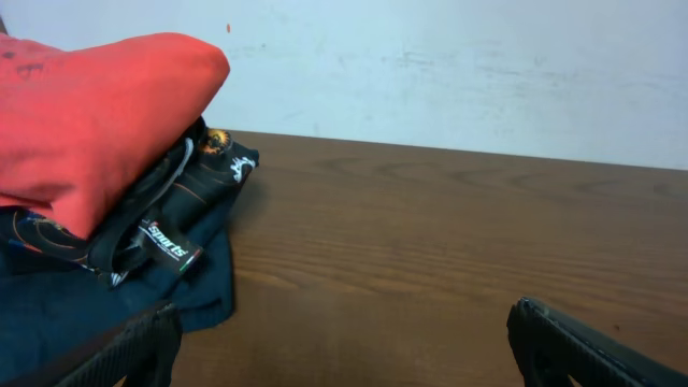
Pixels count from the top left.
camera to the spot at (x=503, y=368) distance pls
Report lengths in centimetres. about 26.7 centimetres
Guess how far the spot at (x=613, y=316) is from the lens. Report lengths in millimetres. about 320 millimetres
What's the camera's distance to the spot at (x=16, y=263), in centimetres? about 23.1 centimetres
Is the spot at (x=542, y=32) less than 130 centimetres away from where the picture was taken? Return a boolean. true
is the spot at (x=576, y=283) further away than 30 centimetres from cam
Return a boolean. true
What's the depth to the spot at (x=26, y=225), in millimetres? about 235 millimetres
